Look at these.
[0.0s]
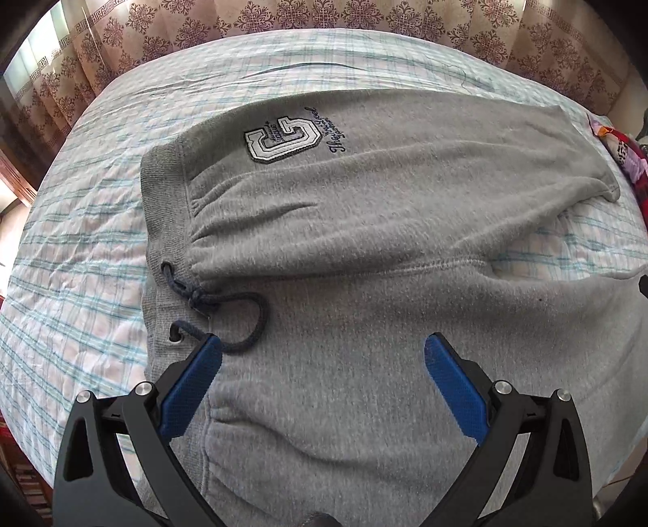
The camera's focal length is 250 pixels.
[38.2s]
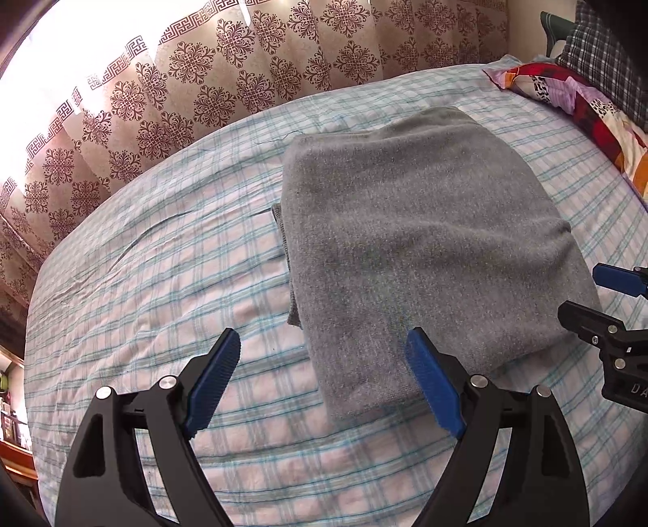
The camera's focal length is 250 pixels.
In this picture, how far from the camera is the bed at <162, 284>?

It's about 250 mm away.

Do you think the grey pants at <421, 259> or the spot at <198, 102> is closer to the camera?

That's the grey pants at <421, 259>.

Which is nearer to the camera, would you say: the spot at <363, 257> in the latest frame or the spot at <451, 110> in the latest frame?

The spot at <363, 257> in the latest frame is the nearer one.

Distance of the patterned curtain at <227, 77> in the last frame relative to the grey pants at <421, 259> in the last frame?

Around 704 mm, point to point.

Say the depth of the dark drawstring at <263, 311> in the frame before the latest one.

146 mm or so.

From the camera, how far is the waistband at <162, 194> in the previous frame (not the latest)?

It's roughly 168 mm from the lens.

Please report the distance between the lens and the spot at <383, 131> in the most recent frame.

224 mm, roughly.

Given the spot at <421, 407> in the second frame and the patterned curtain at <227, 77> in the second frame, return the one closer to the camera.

The spot at <421, 407> in the second frame is nearer the lens.

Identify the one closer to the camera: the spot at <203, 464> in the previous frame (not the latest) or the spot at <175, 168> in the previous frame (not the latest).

The spot at <203, 464> in the previous frame (not the latest).

